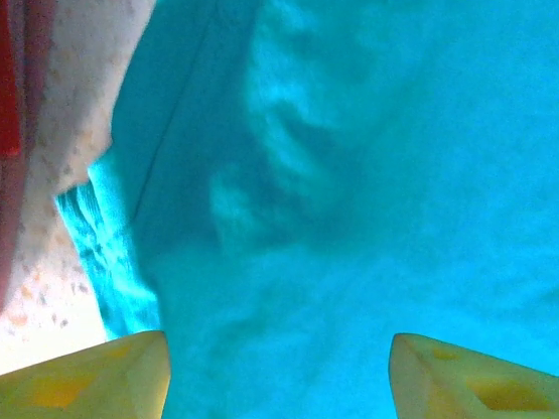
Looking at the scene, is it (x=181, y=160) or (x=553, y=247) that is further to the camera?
(x=553, y=247)

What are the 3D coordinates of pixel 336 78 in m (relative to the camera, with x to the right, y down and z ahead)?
(0.016, -0.038, 0.113)

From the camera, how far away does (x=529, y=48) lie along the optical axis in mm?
117

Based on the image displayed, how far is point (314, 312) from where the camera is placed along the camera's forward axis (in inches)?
5.08

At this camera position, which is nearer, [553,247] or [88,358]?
[88,358]

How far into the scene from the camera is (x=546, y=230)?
13.2 centimetres

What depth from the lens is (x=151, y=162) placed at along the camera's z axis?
0.111 m

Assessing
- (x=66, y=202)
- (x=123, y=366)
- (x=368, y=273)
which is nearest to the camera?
(x=123, y=366)

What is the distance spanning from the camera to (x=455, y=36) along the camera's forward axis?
0.114 metres

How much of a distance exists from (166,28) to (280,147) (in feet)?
0.147

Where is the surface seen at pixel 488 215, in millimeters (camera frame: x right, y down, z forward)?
(68, 2, 128)

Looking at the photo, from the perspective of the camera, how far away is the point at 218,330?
126mm

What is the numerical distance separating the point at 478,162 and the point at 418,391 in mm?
78

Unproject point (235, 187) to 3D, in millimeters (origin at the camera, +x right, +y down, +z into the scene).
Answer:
(-13, -6, 116)

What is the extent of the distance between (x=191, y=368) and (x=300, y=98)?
93 millimetres

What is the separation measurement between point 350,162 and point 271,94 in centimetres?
3.1

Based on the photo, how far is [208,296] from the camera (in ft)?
0.404

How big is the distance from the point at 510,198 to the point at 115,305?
0.129 meters

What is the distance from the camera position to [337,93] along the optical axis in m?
0.114

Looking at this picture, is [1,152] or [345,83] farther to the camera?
[345,83]

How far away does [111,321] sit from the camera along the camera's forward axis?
119 millimetres

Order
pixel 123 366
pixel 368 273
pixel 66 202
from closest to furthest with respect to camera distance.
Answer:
pixel 123 366 < pixel 66 202 < pixel 368 273

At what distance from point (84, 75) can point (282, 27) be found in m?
0.056
